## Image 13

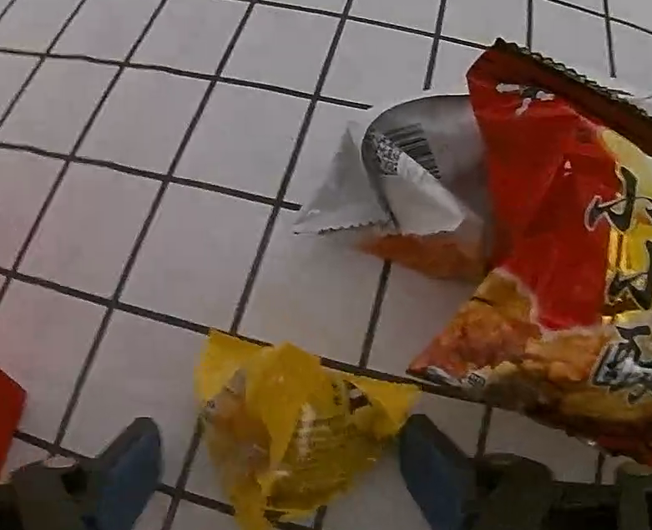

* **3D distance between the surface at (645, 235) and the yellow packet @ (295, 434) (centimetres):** 8.8
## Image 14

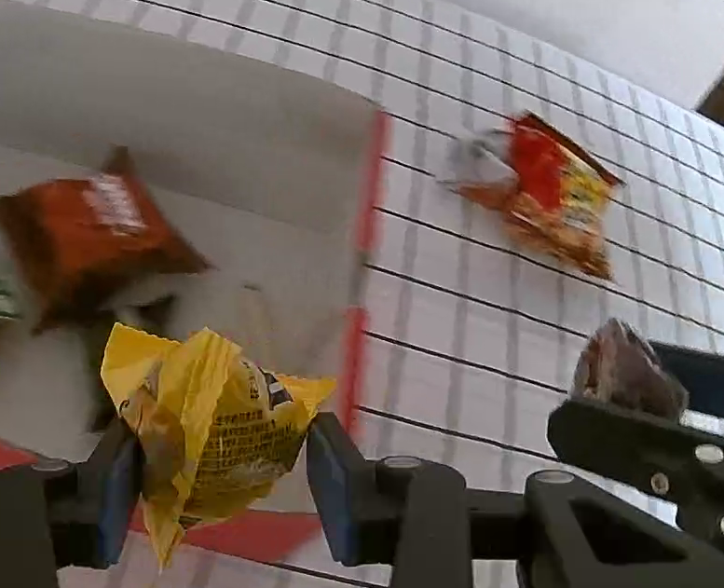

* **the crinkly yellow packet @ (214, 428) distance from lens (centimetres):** 12.3
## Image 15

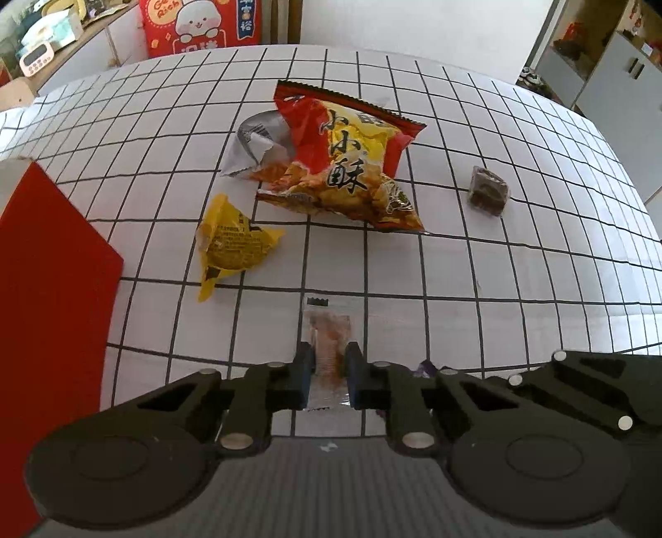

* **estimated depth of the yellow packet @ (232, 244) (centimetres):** 16.5
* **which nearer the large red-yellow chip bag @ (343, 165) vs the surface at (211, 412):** surface at (211, 412)
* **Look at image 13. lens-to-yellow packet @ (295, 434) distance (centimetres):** 12.8
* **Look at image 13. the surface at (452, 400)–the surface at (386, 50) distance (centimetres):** 13.6
